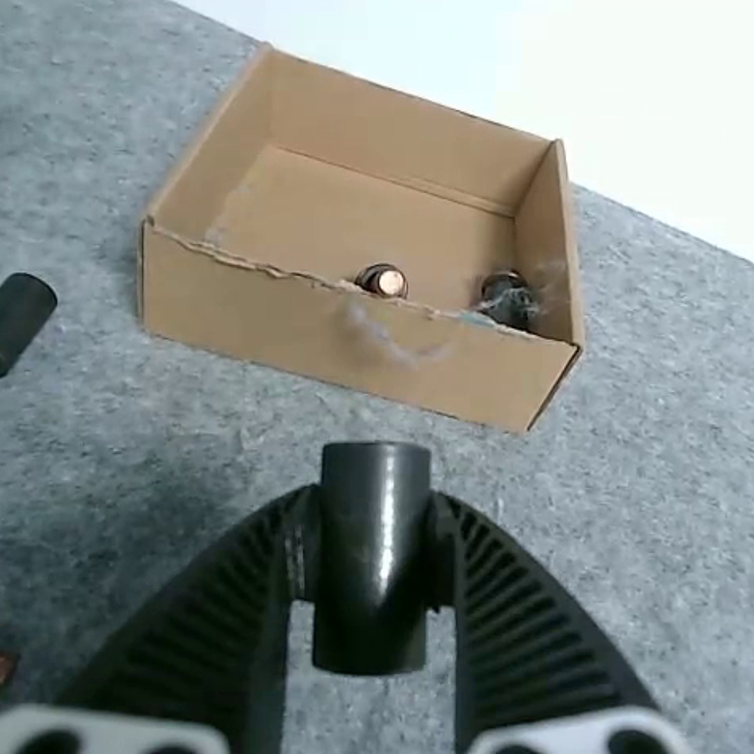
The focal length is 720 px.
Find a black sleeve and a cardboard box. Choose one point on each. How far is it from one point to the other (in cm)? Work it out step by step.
Black sleeve: pixel (370, 604), depth ≈ 11.6 cm
Cardboard box: pixel (345, 330), depth ≈ 24.5 cm
Gap in the image plane ≈ 5.4 cm
Depth gap = 24.5 - 11.6 = 12.9 cm
Distance = sqrt(gap in the image plane^2 + depth gap^2) = sqrt(5.4^2 + 12.9^2) = 14.0 cm
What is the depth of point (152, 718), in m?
0.07
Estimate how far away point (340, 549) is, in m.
0.12
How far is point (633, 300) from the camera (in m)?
0.37
